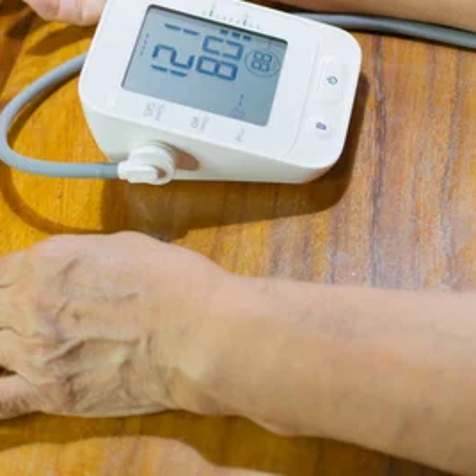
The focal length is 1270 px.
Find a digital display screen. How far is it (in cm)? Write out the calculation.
Location: (206, 66)
Edge pixels: (135, 48), (277, 84)
Span in the image = √((277 - 135)² + (84 - 48)²) = 146 px
True span ≈ 7.3 cm
Depth = focal length · true span / span in the image = 1270 · 7.3 / 146 = 63.5 cm
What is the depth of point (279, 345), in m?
0.571
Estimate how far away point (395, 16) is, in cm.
68.8
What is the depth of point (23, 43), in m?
0.706
